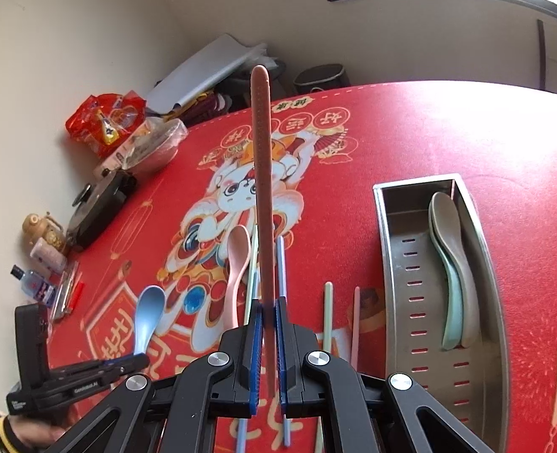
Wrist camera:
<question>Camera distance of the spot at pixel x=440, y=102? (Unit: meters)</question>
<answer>0.366 meters</answer>
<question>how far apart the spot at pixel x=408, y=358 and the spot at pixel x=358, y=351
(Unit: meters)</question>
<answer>0.044 meters</answer>
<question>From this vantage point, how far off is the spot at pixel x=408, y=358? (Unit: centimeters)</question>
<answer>17.5 centimeters</answer>
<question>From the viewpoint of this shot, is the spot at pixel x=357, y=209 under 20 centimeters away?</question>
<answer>no</answer>
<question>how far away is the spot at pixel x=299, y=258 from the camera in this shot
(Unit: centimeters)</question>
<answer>28.5 centimeters</answer>
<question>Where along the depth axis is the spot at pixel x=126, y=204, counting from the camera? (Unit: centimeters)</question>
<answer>58.9 centimeters</answer>
